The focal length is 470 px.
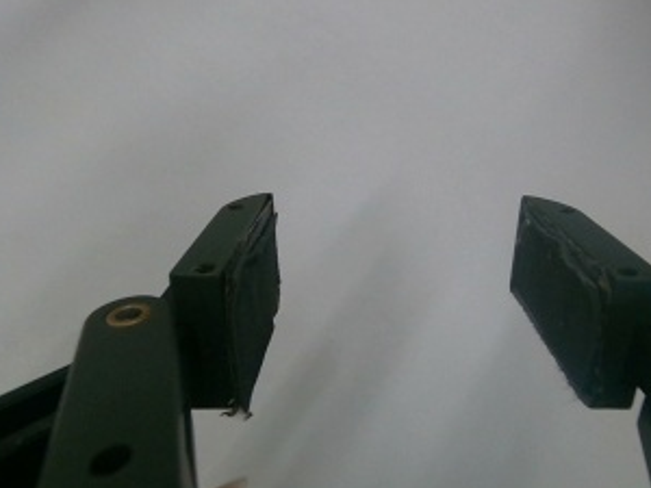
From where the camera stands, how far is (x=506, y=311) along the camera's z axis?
0.160 m

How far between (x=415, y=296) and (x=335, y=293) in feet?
0.091

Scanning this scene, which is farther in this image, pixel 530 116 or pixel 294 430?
pixel 530 116

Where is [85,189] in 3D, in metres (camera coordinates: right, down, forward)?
(-0.084, -0.019, 0.173)

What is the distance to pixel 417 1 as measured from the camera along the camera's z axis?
0.209 meters

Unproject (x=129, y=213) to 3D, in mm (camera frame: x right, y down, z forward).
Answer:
(-68, -11, 170)

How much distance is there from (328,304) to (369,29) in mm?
123

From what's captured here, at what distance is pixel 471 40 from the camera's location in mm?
202

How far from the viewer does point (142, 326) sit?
7.5cm

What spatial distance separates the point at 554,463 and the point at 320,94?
157mm

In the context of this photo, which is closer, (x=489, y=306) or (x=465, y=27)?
(x=489, y=306)

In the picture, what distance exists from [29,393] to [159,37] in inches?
6.51

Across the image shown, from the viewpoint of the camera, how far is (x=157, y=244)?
167 mm

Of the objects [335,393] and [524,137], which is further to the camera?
[524,137]

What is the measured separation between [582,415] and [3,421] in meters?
0.155

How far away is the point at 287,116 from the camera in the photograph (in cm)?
18.6

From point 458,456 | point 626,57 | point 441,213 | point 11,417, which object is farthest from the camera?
point 626,57

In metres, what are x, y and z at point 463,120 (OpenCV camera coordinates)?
(0.056, -0.050, 0.187)

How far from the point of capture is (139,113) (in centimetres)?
18.5

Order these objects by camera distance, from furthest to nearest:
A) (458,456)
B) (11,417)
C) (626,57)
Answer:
(626,57)
(458,456)
(11,417)

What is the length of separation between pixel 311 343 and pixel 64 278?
0.084 metres

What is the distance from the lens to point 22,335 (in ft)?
0.509

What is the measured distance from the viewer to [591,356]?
0.078 metres
